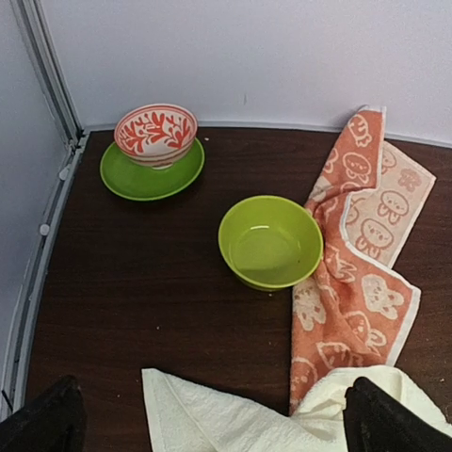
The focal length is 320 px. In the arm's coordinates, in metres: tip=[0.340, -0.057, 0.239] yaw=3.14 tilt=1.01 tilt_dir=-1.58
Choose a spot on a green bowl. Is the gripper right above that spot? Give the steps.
Green bowl: pixel (269, 235)
Where the gripper would land: (212, 414)
Offset right in the image ≈ 0.068 m
Offset up in the image ≈ 0.199 m
Image right, in the arm's axes = (cos(yaw), sin(yaw)) = (cos(3.14), sin(3.14)) = (-1.000, 0.002)
Image up, in the arm's axes = (-sin(yaw), cos(yaw)) = (-0.002, -1.000)
Move = offset right · image right + offset up · image up = 0.068 · (-1.000, 0.002) + 0.199 · (-0.002, -1.000) = (-0.068, -0.199) m
New position = tip + move = (0.340, -0.057) + (-0.068, -0.199) = (0.272, -0.256) m
Distance to move = √((-0.068)² + (-0.199)²) = 0.210 m
Lined up (within 0.02 m)? 0.210 ≥ 0.02, so no
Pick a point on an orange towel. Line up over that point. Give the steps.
Orange towel: pixel (355, 311)
Where the gripper would land: (212, 414)
Offset right in the image ≈ 0.161 m
Offset up in the image ≈ 0.102 m
Image right, in the arm's axes = (cos(yaw), sin(yaw)) = (cos(3.14), sin(3.14)) = (-1.000, 0.002)
Image up, in the arm's axes = (-sin(yaw), cos(yaw)) = (-0.002, -1.000)
Move = offset right · image right + offset up · image up = 0.161 · (-1.000, 0.002) + 0.102 · (-0.002, -1.000) = (-0.161, -0.102) m
New position = tip + move = (0.340, -0.057) + (-0.161, -0.102) = (0.179, -0.159) m
Distance to move = √((-0.161)² + (-0.102)²) = 0.191 m
Already lined up (within 0.02 m)? 0.191 ≥ 0.02, so no
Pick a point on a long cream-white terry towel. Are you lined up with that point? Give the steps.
Long cream-white terry towel: pixel (194, 418)
Where the gripper would land: (212, 414)
Offset right in the image ≈ -0.017 m
Offset up in the image ≈ -0.004 m
Image right, in the arm's axes = (cos(yaw), sin(yaw)) = (cos(3.14), sin(3.14)) = (-1.000, 0.002)
Image up, in the arm's axes = (-sin(yaw), cos(yaw)) = (-0.002, -1.000)
Move = offset right · image right + offset up · image up = -0.017 · (-1.000, 0.002) + (-0.004) · (-0.002, -1.000) = (0.017, 0.004) m
New position = tip + move = (0.340, -0.057) + (0.017, 0.004) = (0.357, -0.053) m
Distance to move = √(0.017² + 0.004²) = 0.017 m
Lined up (within 0.02 m)? 0.017 < 0.02, so yes
